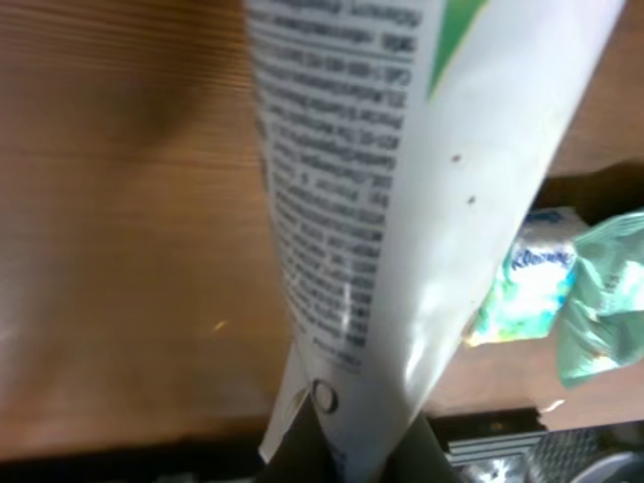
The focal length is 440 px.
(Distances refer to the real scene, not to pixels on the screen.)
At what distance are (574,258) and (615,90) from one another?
0.077 metres

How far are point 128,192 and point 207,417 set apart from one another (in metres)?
0.192

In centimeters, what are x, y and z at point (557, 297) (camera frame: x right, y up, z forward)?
(12.3, -2.9, 21.6)

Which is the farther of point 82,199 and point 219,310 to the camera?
point 219,310

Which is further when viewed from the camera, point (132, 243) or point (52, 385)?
point (52, 385)

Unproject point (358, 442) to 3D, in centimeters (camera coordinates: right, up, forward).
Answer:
(0.6, -3.0, 6.5)

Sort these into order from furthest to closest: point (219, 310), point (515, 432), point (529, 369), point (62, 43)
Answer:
1. point (515, 432)
2. point (529, 369)
3. point (219, 310)
4. point (62, 43)

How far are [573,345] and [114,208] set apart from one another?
246mm

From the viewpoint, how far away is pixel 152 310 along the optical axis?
22.2 centimetres

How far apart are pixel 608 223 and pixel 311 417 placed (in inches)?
7.60

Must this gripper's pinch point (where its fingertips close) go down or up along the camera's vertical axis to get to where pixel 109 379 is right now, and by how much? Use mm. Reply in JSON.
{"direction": "down", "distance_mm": 44}

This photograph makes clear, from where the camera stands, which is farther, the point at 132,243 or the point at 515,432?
the point at 515,432

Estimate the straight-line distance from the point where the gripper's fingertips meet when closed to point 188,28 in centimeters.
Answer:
11.8

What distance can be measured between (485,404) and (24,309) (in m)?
0.335

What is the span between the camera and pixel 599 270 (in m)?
0.202

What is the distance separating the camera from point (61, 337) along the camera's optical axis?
0.745 ft

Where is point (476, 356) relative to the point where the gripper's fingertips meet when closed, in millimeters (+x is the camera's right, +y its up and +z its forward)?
(103, -47, 208)

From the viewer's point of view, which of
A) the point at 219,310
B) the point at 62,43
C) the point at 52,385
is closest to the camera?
the point at 62,43

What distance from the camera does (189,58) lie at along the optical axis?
142mm

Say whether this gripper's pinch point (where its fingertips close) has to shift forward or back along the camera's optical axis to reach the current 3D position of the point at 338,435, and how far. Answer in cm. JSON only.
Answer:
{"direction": "back", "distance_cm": 2.6}

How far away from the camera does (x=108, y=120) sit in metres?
0.153

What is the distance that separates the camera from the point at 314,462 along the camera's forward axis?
0.061 m

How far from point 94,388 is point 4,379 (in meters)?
0.042

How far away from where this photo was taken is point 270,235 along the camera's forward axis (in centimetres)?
19.8

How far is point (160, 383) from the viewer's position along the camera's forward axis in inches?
10.54

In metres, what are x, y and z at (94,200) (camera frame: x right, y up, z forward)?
(-0.087, 0.016, 0.174)

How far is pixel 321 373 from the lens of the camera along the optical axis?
0.066 meters
